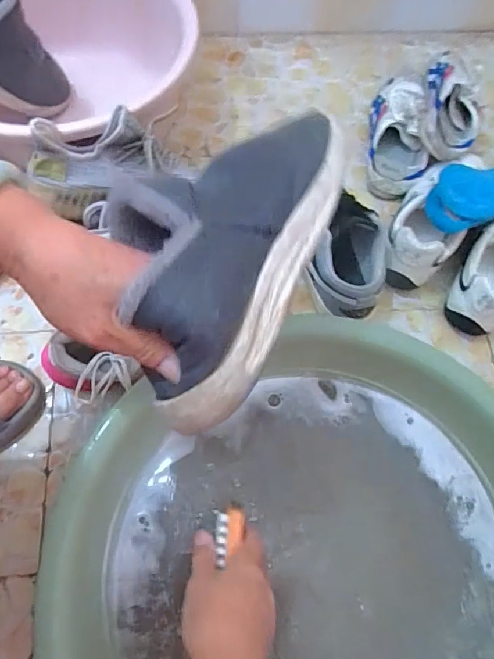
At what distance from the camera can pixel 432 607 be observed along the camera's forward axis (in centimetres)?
41.7

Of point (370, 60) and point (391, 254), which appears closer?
point (391, 254)

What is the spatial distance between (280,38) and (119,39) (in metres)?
0.289

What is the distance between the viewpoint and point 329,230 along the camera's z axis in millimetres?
561

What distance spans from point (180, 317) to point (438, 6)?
93.6 cm

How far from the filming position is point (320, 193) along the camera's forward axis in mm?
310

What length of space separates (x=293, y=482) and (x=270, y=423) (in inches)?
2.55

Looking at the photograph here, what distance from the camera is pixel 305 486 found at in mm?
460

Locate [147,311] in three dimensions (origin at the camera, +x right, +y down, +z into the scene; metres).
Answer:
(-0.054, -0.010, 0.241)

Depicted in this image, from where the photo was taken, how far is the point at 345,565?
1.411 ft

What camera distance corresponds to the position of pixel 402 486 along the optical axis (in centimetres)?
45.7

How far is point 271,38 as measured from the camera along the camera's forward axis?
0.819 m

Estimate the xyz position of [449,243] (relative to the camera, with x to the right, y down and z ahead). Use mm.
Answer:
(269, -114, 595)

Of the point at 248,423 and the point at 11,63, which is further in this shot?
the point at 11,63

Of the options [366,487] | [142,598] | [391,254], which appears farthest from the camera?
[391,254]

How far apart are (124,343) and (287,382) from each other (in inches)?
10.49

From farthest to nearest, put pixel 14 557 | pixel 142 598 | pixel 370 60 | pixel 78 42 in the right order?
pixel 370 60, pixel 78 42, pixel 14 557, pixel 142 598

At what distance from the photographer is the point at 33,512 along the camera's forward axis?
52.8cm

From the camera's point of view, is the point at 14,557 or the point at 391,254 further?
the point at 391,254

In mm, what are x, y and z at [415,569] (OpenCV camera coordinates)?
(162, 230, 429)

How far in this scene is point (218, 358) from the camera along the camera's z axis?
253mm

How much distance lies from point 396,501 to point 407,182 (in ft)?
1.578

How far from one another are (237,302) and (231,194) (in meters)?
0.075
